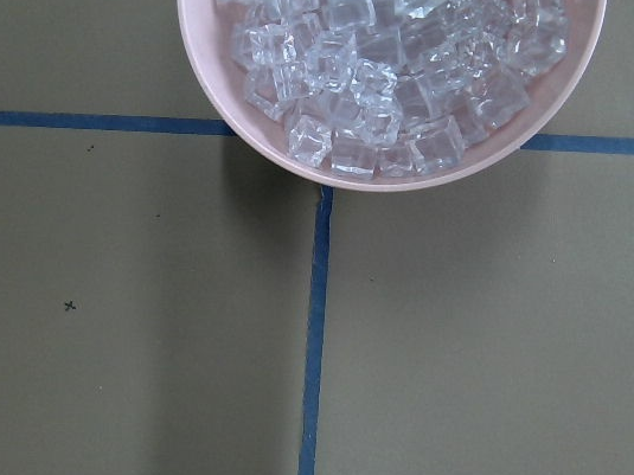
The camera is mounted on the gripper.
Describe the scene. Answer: A pale pink bowl full of clear, ice-like cubes sits at the top of the view, partly cut off by the edge. It rests on a plain grey-brown surface marked with blue lines. The rest of the surface is mostly bare, with a few small dark marks.
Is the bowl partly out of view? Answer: Yes, at the top edge.
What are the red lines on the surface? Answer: The lines on the surface are blue, not red, and look like strips of tape.
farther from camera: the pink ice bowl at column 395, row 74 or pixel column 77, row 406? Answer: pixel column 77, row 406
